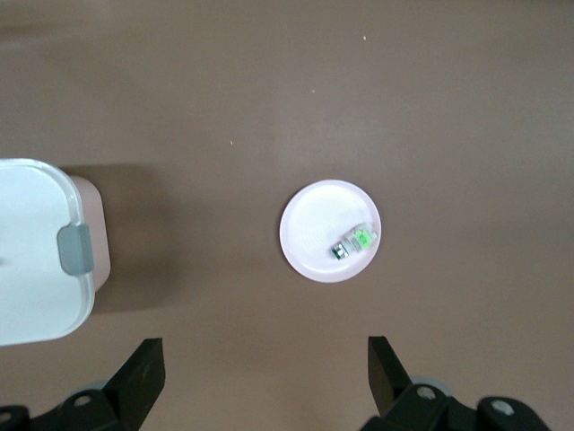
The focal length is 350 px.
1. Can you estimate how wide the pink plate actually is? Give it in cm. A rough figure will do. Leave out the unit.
19
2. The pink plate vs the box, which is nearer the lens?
box
